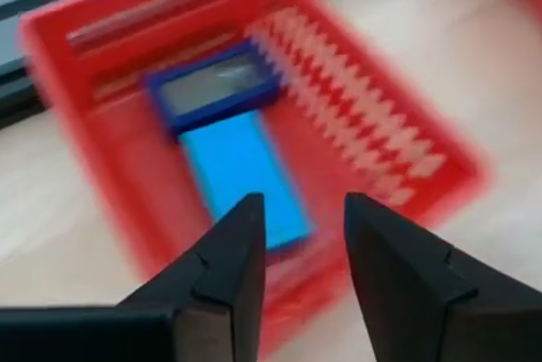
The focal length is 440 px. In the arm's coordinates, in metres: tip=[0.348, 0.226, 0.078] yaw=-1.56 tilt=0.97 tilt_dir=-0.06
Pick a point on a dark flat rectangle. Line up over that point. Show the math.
Dark flat rectangle: at (219, 89)
Spot straight below the gripper: (268, 298)
Offset right in the image ≈ -0.024 m
Offset up in the image ≈ 0.092 m
Image right, in the arm's axes = (cos(yaw), sin(yaw)) = (cos(-1.56), sin(-1.56)) = (0.011, -1.000)
Image up, in the arm's axes = (-sin(yaw), cos(yaw)) = (1.000, 0.011)
Move = offset right × image right + offset up × image up = -0.024 × (0.011, -1.000) + 0.092 × (1.000, 0.011) = (0.092, 0.025) m
New position = tip + move = (0.348, 0.226) + (0.092, 0.025) = (0.440, 0.251) m
Length of the move = √(0.092² + 0.025²) = 0.095 m
Lined up already (within 0.02 m)? 0.095 ≥ 0.02, so no
